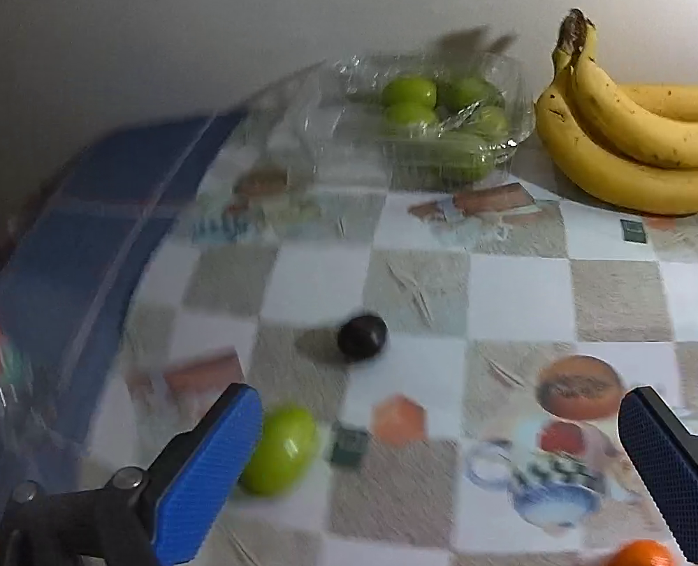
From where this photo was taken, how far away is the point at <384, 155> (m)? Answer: 0.326 m
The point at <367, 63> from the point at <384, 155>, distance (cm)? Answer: 12.4 cm
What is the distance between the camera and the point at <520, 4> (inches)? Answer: 11.9 in
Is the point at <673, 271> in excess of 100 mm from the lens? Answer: yes
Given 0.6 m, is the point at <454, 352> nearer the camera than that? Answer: yes
